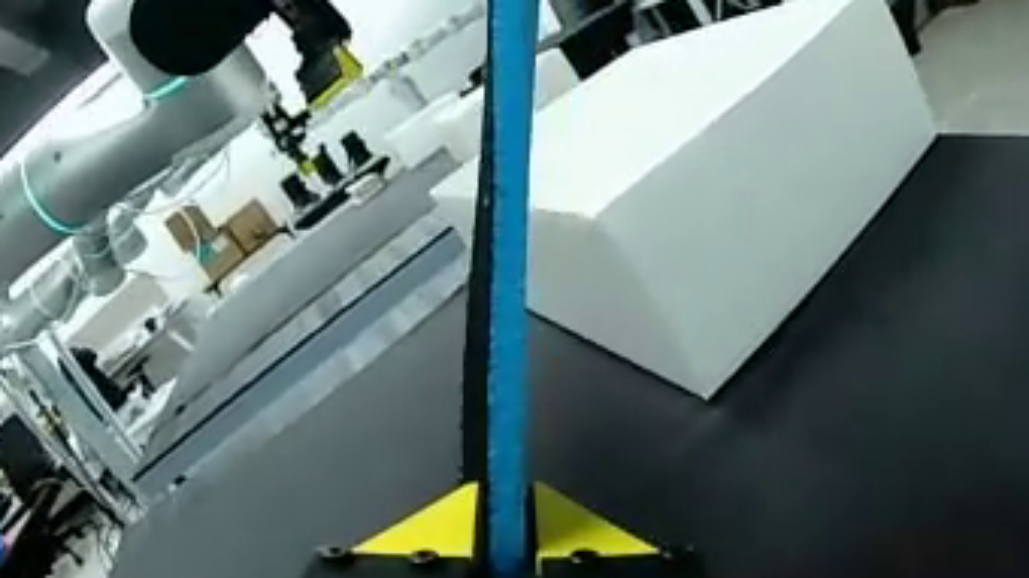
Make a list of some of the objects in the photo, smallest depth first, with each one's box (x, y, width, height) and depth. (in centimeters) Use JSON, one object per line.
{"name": "cardboard box", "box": [166, 206, 79, 81], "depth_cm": 404.9}
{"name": "cardboard box", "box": [224, 203, 57, 51], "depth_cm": 411.1}

